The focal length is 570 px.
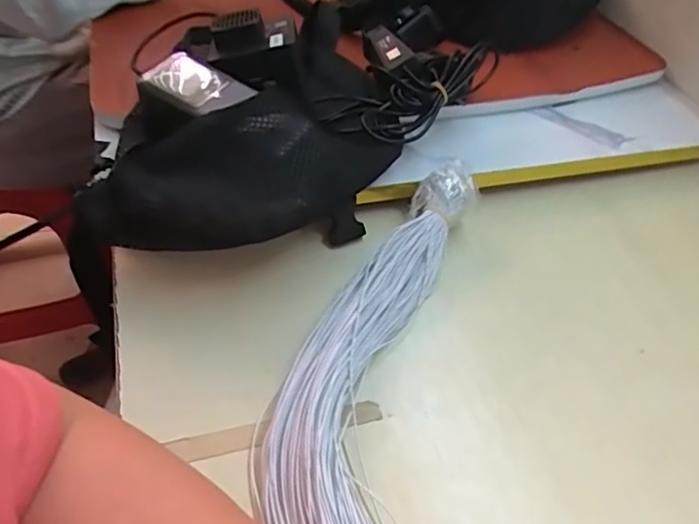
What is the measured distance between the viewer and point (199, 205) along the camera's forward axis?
0.39 meters

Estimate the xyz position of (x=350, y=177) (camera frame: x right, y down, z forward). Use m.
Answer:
(0.001, -0.063, 0.422)

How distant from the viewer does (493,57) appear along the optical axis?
0.49 metres

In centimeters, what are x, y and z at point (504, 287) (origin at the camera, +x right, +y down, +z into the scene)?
(11.6, 1.9, 42.4)

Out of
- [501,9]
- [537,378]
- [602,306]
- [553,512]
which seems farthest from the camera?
[501,9]

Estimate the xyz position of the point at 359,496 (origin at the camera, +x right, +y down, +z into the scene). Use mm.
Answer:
(5, 127, 305)

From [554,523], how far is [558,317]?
0.15 metres

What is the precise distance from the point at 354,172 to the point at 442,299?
0.11 metres

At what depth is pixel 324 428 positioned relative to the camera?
311 mm

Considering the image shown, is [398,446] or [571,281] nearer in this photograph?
[398,446]

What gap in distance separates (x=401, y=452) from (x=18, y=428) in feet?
0.67

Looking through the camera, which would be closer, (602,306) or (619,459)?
(619,459)

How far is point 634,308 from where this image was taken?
16.52 inches

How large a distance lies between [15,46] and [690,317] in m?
0.83

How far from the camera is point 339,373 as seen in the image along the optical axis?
1.106 ft

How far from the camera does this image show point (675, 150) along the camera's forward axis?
516 millimetres

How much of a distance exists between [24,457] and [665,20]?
2.166ft

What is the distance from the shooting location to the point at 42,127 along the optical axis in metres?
0.78

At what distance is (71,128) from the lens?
0.78 metres

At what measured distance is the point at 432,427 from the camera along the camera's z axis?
0.35m

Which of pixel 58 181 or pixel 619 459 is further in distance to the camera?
pixel 58 181

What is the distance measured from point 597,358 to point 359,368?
171mm

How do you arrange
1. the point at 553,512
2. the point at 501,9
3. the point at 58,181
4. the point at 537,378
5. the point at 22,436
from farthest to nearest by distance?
the point at 58,181 > the point at 501,9 > the point at 537,378 > the point at 553,512 > the point at 22,436
